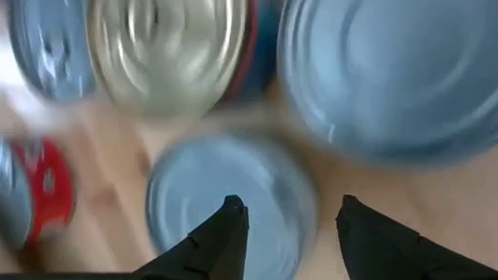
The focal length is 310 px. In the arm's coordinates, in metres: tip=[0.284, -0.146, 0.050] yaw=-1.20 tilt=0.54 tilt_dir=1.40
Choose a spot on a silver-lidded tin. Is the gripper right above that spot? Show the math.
Silver-lidded tin: pixel (205, 194)
Where the gripper would land: (322, 193)
Error right in the picture ~ -0.048 m
Error up in the picture ~ 0.000 m
Picture right, in the arm's axes = (cos(yaw), sin(yaw)) = (cos(-1.20), sin(-1.20)) = (0.362, -0.932)
Picture up, in the arm's axes = (-sin(yaw), cos(yaw)) = (0.932, 0.362)
Move = error right * picture right + error up * picture up = -0.048 * (0.362, -0.932) + 0.000 * (0.932, 0.362) = (-0.017, 0.045) m
Goal = tip + move = (0.284, -0.146) + (-0.017, 0.045) = (0.267, -0.101) m
Length of the move = sqrt((-0.017)**2 + 0.045**2) = 0.048 m
Lined up (within 0.02 m)? 0.048 >= 0.02, so no
